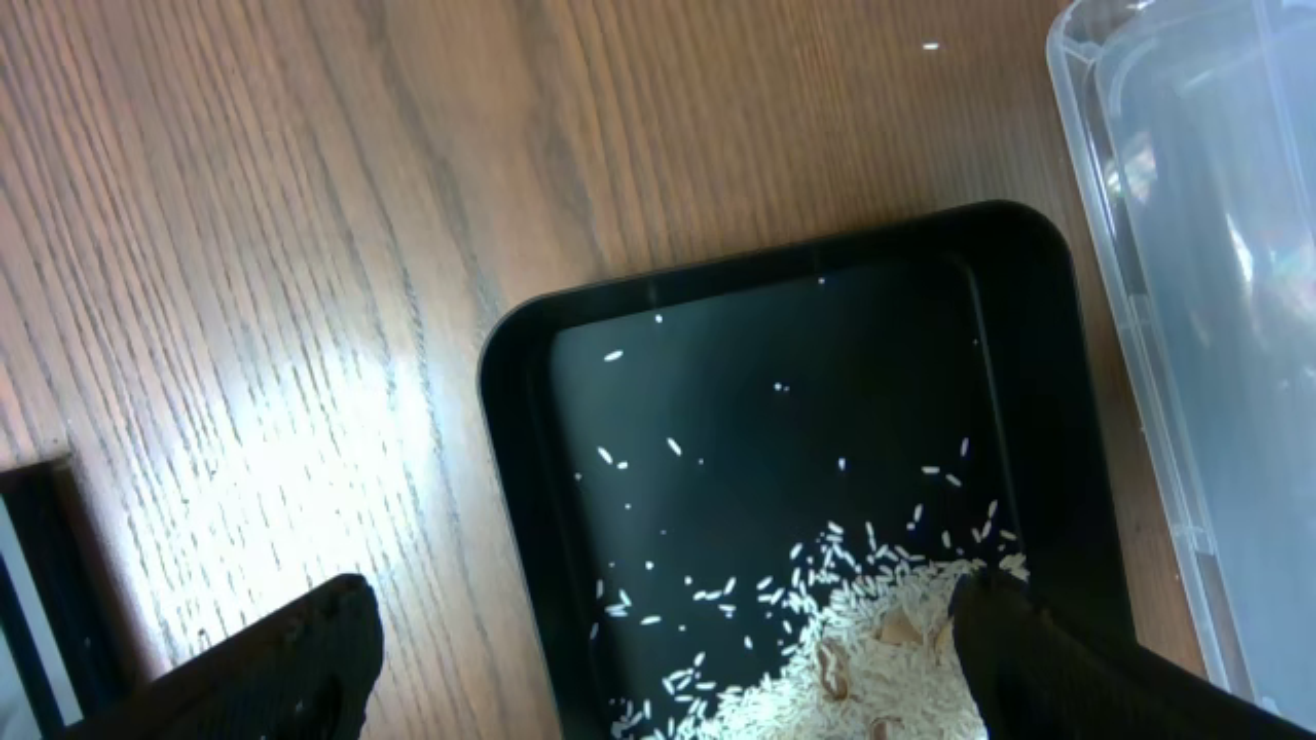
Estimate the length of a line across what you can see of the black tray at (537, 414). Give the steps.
Actual span ≈ 19.1 cm
Edge pixels: (510, 521), (1093, 414)
Span in pixels = √((1093 - 510)² + (521 - 414)²) = 593 px
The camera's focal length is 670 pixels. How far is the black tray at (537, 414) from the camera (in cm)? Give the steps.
Distance from the camera = focal length · actual span / span in pixels = 670 · 19.1 / 593 = 21.6 cm
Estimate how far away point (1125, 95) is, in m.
0.242
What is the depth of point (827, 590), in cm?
24.4
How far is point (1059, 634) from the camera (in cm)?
7.0
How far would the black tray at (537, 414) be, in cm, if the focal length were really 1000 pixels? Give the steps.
Distance from the camera = focal length · actual span / span in pixels = 1000 · 19.1 / 593 = 32.2 cm
